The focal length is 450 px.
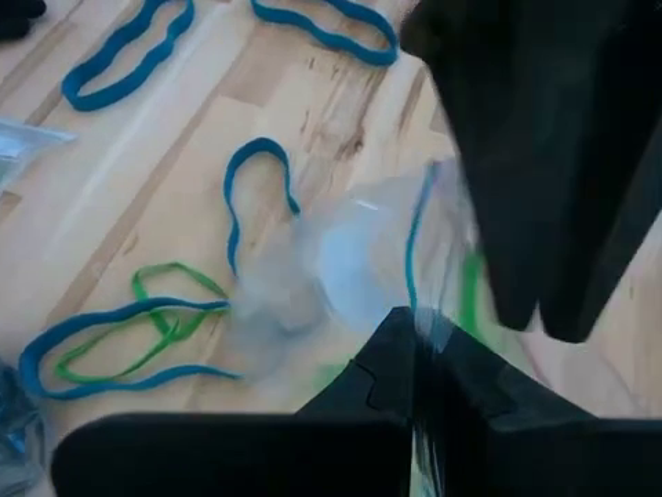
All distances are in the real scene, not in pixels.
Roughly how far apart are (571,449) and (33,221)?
37.6 centimetres

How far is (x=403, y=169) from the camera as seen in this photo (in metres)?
0.35

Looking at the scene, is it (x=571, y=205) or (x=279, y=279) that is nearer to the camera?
(x=571, y=205)

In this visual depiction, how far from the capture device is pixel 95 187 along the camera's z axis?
34.2 cm

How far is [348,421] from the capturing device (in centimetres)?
3.6

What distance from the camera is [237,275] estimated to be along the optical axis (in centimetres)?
30.8

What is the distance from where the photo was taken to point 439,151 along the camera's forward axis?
353 mm

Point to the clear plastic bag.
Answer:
(356,262)

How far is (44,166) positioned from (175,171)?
99 mm

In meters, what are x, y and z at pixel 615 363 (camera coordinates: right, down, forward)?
(0.185, 0.075, 0.275)

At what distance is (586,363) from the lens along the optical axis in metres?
0.28

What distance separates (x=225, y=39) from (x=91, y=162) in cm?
16.3

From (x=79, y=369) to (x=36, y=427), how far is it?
0.04 metres

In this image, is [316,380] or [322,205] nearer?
[316,380]

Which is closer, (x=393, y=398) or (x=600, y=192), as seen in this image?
(x=393, y=398)

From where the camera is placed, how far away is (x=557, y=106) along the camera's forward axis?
8.8 centimetres

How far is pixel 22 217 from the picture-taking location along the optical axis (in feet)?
1.09

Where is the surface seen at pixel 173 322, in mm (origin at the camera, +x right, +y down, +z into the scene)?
(-101, 48, 294)
